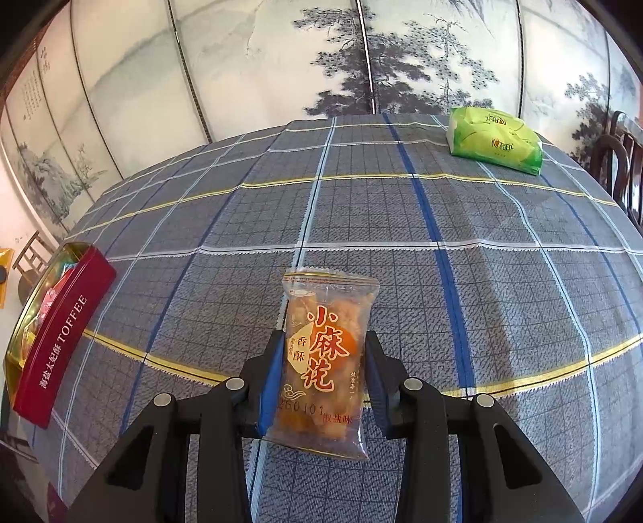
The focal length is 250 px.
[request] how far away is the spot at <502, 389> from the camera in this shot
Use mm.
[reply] Somewhere near 96 millimeters.
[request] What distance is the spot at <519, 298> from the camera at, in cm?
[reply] Somewhere near 13 centimeters.
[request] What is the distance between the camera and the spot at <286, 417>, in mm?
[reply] 96 millimeters.
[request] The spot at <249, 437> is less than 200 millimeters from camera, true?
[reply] Yes.
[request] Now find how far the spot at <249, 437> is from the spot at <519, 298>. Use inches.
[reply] Best guess: 7 inches.
